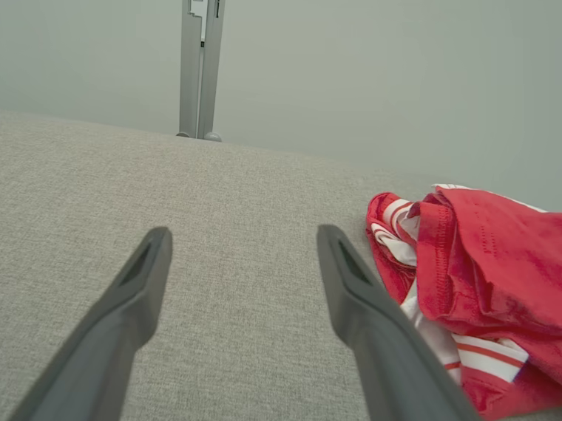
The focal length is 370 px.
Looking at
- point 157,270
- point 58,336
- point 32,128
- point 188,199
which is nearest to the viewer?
point 157,270

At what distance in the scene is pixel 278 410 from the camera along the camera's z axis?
18.9 cm

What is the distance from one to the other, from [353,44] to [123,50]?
44.1 cm

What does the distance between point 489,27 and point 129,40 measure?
0.666 m

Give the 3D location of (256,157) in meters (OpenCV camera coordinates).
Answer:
(-0.030, -0.062, 0.431)

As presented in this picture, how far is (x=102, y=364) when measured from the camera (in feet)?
0.208

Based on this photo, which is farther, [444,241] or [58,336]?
[444,241]

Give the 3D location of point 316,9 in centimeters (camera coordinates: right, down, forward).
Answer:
(6.3, -36.5, 67.1)

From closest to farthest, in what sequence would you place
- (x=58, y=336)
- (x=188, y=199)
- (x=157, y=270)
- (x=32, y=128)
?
(x=157, y=270)
(x=58, y=336)
(x=188, y=199)
(x=32, y=128)

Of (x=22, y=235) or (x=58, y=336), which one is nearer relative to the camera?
(x=58, y=336)

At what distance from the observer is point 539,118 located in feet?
2.588

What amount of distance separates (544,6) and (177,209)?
760 millimetres

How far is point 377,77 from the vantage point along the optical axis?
73.9 centimetres

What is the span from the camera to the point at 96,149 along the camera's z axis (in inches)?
14.30

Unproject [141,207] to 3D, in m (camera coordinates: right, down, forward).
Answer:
(-0.114, -0.002, 0.289)

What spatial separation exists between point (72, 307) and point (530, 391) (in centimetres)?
26.3

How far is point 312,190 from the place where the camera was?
1.241 ft

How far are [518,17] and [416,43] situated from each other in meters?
0.175

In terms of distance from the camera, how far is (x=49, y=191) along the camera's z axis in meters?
0.280

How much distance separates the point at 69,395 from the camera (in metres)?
0.056

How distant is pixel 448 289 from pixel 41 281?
0.246 meters

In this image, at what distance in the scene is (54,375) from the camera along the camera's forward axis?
0.058 metres

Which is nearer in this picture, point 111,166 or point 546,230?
point 546,230
